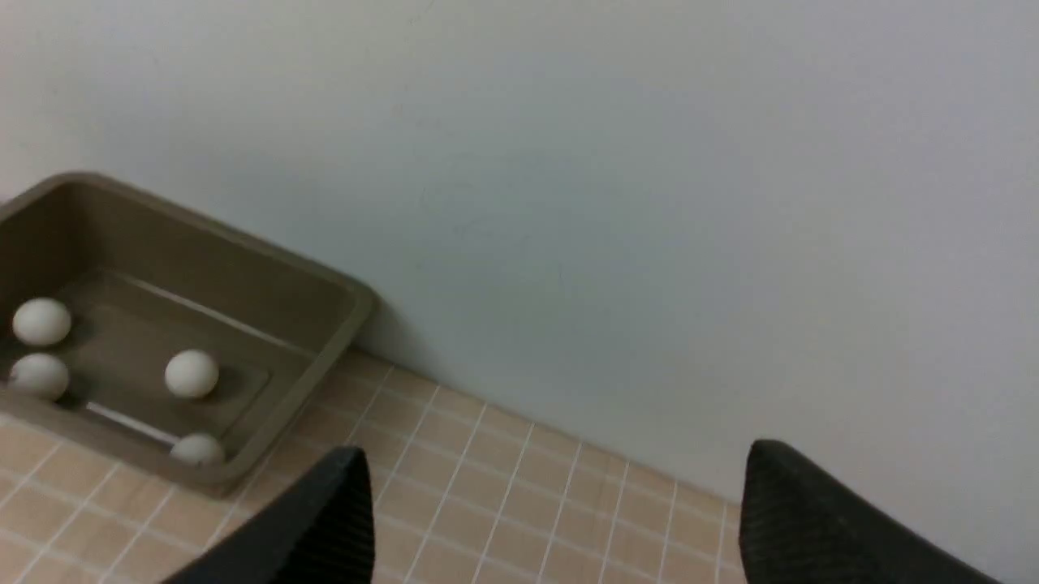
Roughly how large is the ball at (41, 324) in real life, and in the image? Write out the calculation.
Real size ~ 3.9 cm
Opposite edges: (41, 298), (41, 345)
Apparent size = 345 - 298 = 47 px
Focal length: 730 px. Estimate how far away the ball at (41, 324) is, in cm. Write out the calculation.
Depth = focal length * real size / apparent size = 730 * 3.9 / 47 = 60.6 cm
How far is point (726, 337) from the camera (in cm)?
56.2
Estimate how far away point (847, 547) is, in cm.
8.5
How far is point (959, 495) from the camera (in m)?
0.601
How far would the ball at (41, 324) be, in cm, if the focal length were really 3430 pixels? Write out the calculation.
Depth = focal length * real size / apparent size = 3430 * 3.9 / 47 = 284.6 cm
